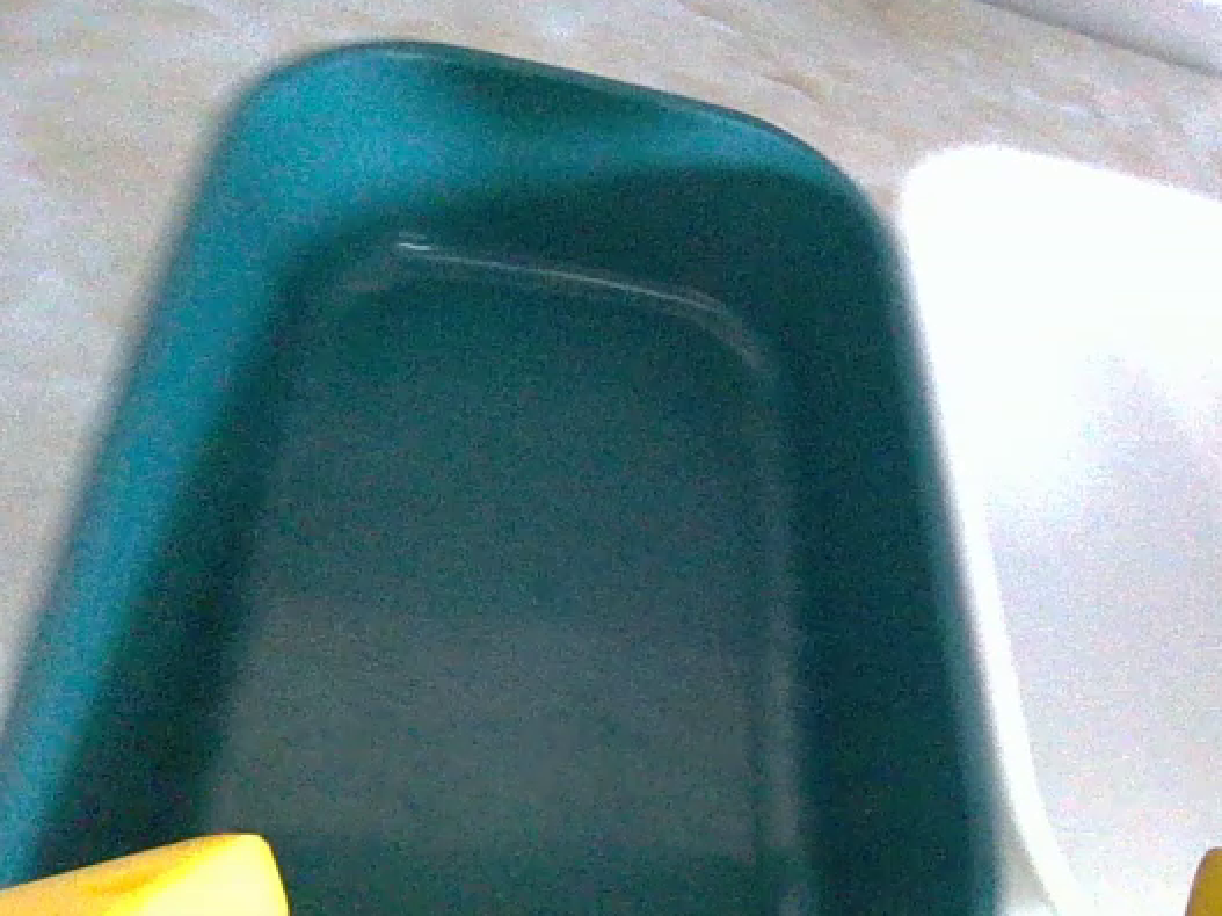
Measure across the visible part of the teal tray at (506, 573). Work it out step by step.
Actual size ≈ 16.1 cm
Edges: (59, 575), (951, 575)
Apparent size = 951 − 59 = 892 px
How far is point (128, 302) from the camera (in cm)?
24.5
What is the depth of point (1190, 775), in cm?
26.3
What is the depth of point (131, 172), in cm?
26.5
